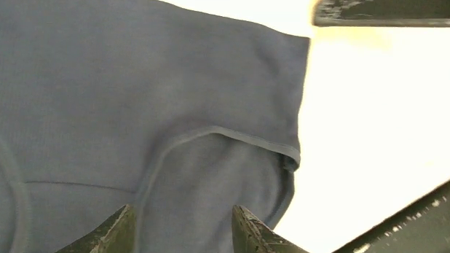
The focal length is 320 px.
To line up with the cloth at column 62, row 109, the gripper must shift left.
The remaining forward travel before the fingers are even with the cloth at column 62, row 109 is 2.8 in.
